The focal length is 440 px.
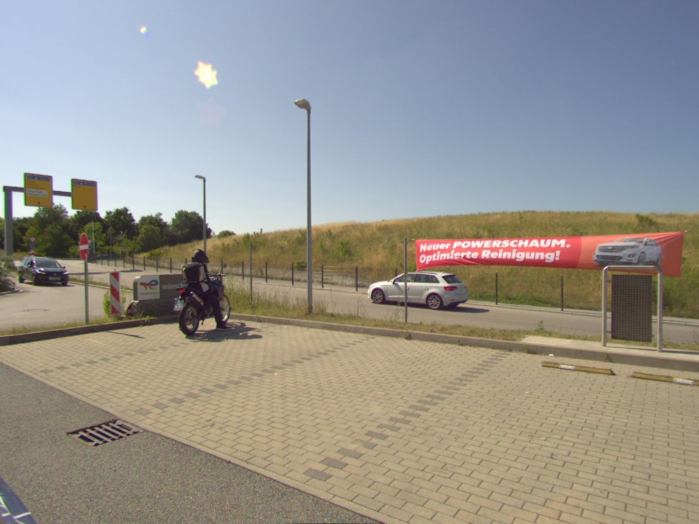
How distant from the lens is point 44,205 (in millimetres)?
40469

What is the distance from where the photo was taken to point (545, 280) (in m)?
26.7

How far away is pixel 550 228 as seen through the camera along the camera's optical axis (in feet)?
126

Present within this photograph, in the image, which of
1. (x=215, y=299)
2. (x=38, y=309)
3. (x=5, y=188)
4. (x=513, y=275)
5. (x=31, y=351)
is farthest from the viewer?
(x=5, y=188)

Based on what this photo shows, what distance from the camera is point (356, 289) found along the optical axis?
27.2 meters

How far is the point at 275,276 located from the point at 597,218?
29266 mm

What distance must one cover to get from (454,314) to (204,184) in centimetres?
1106

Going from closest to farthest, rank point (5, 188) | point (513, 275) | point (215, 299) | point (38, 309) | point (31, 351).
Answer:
point (31, 351)
point (215, 299)
point (38, 309)
point (513, 275)
point (5, 188)

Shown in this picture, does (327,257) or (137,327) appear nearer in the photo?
(137,327)

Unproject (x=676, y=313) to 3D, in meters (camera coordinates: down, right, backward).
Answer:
(2.17, 14.26, -19.59)

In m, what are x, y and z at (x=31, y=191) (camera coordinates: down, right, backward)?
(-6.46, -29.77, -39.61)

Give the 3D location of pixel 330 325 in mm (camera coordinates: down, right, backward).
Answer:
(1245, -391, -8847)

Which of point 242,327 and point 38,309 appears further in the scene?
point 38,309

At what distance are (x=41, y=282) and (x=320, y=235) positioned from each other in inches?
1123

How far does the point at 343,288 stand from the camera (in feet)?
91.9

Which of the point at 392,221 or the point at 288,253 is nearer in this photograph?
the point at 288,253

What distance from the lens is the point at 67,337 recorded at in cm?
817

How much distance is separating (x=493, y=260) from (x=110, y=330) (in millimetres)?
8070

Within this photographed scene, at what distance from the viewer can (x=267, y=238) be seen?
50.5 meters

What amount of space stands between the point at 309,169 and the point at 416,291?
8360 millimetres

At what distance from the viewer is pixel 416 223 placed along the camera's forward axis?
4589cm

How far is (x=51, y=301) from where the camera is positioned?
17.9 meters

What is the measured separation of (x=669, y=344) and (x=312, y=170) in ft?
24.8
